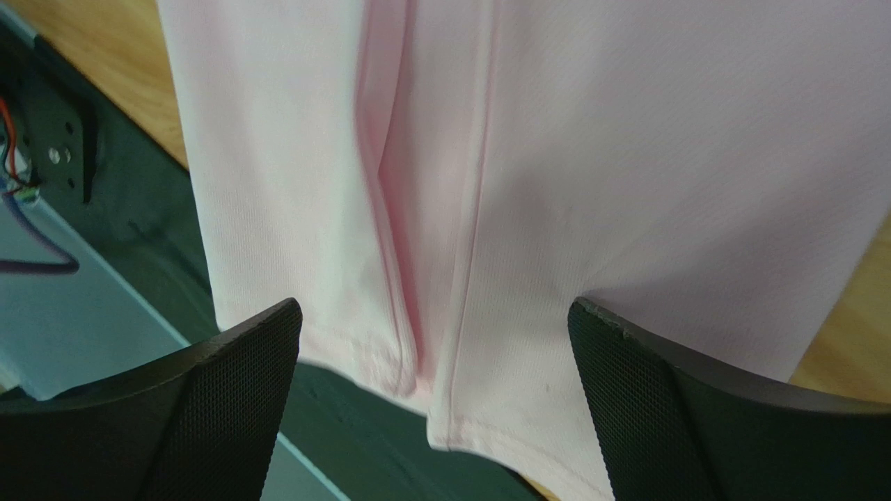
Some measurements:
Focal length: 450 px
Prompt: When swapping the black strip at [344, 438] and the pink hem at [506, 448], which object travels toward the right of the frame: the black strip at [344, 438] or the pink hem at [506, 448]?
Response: The black strip.

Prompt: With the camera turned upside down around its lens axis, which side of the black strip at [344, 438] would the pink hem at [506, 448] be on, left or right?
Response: Left.

